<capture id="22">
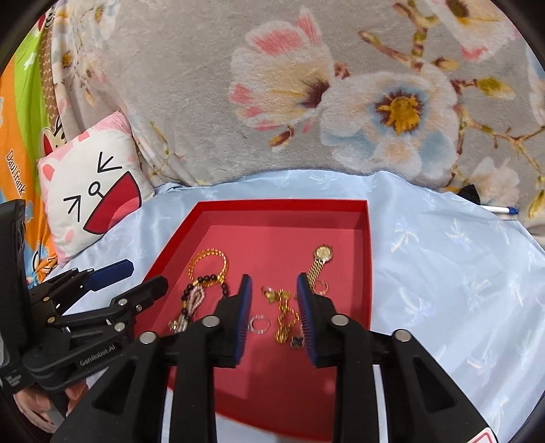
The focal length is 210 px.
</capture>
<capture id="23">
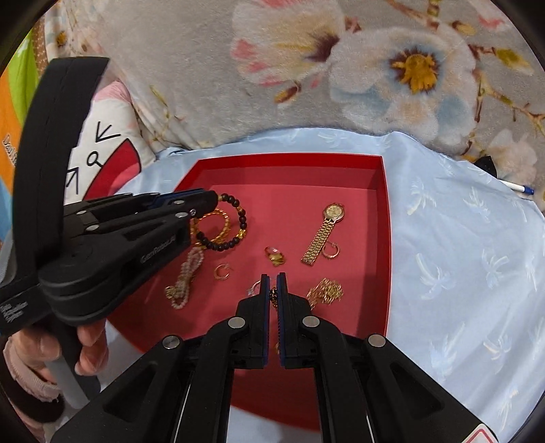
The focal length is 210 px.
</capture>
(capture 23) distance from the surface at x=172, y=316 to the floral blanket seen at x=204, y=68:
375 millimeters
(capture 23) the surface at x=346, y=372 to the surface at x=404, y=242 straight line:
172 millimeters
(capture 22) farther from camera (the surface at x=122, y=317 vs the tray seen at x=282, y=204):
the tray seen at x=282, y=204
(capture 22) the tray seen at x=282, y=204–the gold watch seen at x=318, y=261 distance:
86 millimeters
